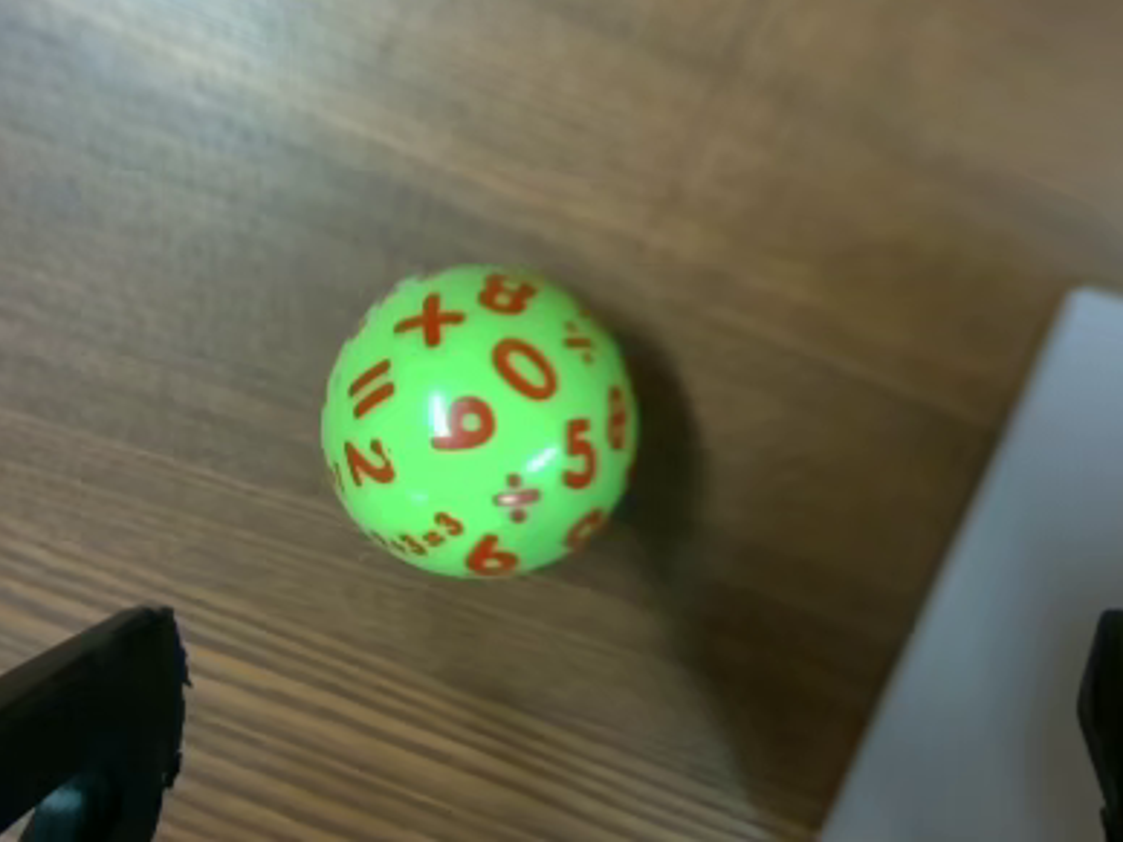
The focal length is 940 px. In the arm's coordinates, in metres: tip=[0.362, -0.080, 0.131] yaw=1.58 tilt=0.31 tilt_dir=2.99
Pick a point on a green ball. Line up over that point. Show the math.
Green ball: pixel (479, 412)
Spot straight below the gripper: (613, 422)
Error right in the image ≈ -0.025 m
Error up in the image ≈ 0.005 m
Image right, in the arm's axes = (cos(yaw), sin(yaw)) = (cos(1.58), sin(1.58)) = (-0.009, 1.000)
Image up, in the arm's axes = (-sin(yaw), cos(yaw)) = (-1.000, -0.009)
Move = error right * image right + error up * image up = -0.025 * (-0.009, 1.000) + 0.005 * (-1.000, -0.009) = (-0.005, -0.025) m
Goal = tip + move = (0.362, -0.080) + (-0.005, -0.025) = (0.357, -0.105) m
Length of the move = sqrt((-0.005)^2 + (-0.025)^2) = 0.025 m
Lined up to begin with (within 0.02 m)? 0.025 >= 0.02, so no
